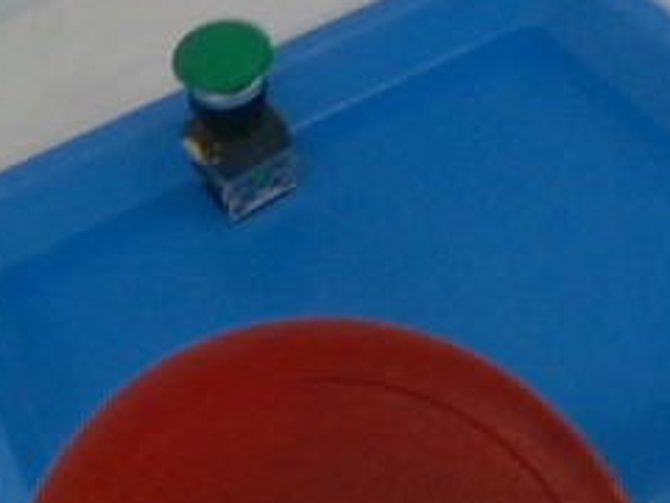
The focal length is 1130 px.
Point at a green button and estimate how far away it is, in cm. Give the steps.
Position in the image: (221, 60)
Opposite edges: (174, 57), (272, 57)
Size in the image = 272 - 174 = 98 px
True size ≈ 3.7 cm
Depth = focal length * true size / size in the image = 1130 * 3.7 / 98 = 42.7 cm
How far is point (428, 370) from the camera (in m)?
0.067
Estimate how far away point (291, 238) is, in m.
0.458
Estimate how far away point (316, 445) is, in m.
0.065
